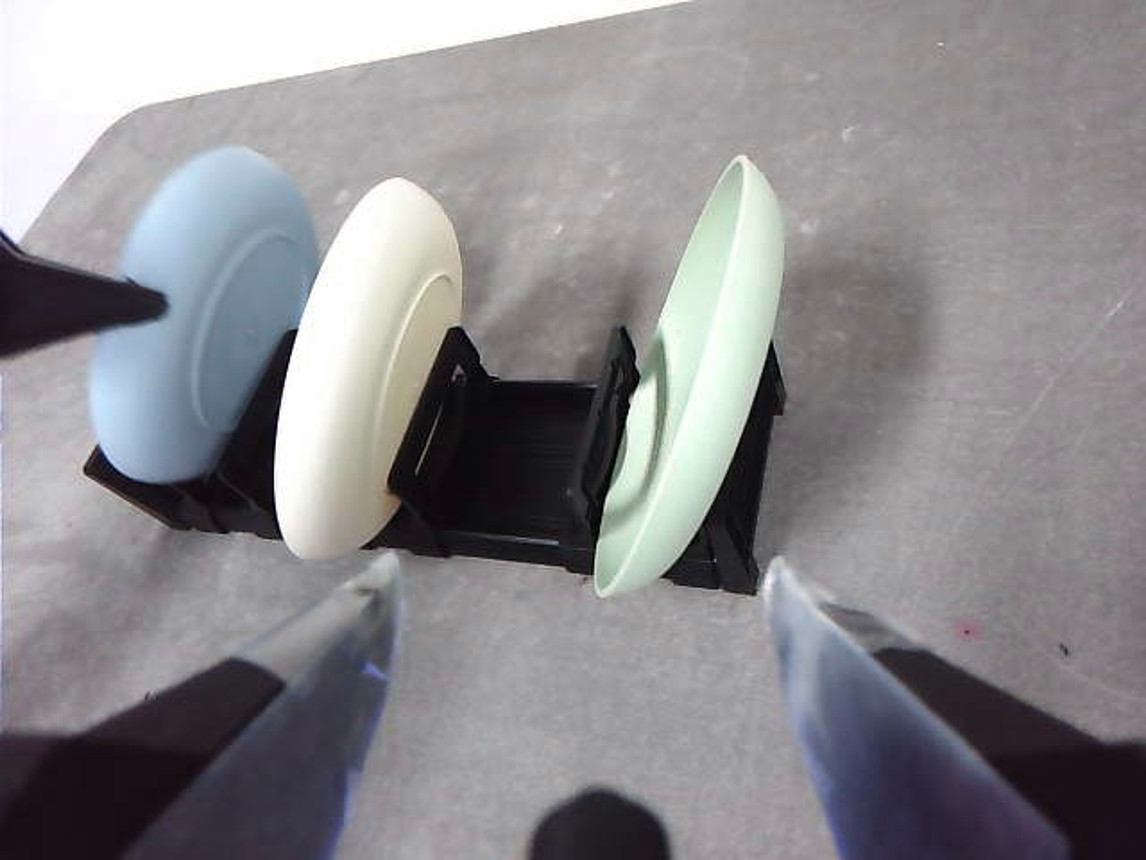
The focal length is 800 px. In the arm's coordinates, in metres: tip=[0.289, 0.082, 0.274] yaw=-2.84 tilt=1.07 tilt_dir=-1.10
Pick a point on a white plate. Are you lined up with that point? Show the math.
White plate: pixel (384, 305)
Going straight down, the gripper lands: below the image
Error right in the image ≈ -0.117 m
Error up in the image ≈ 0.192 m
Image right, in the arm's axes = (cos(yaw), sin(yaw)) = (cos(-2.84), sin(-2.84)) = (-0.955, -0.297)
Image up, in the arm's axes = (-sin(yaw), cos(yaw)) = (0.297, -0.955)
Move = error right * image right + error up * image up = -0.117 * (-0.955, -0.297) + 0.192 * (0.297, -0.955) = (0.169, -0.149) m
Target = tip + move = (0.289, 0.082) + (0.169, -0.149) = (0.458, -0.067) m
Length of the move = sqrt(0.169^2 + (-0.149)^2) = 0.225 m
Lined up (within 0.02 m)? 0.225 >= 0.02, so no
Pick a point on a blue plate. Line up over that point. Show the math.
Blue plate: pixel (221, 240)
Going straight down, the gripper lands: below the image
Error right in the image ≈ -0.228 m
Error up in the image ≈ 0.277 m
Image right, in the arm's axes = (cos(yaw), sin(yaw)) = (cos(-2.84), sin(-2.84)) = (-0.955, -0.297)
Image up, in the arm's axes = (-sin(yaw), cos(yaw)) = (0.297, -0.955)
Move = error right * image right + error up * image up = -0.228 * (-0.955, -0.297) + 0.277 * (0.297, -0.955) = (0.300, -0.197) m
Target = tip + move = (0.289, 0.082) + (0.300, -0.197) = (0.589, -0.115) m
Length of the move = sqrt(0.300^2 + (-0.197)^2) = 0.359 m
Lined up before the move (within 0.02 m)? 0.359 >= 0.02, so no
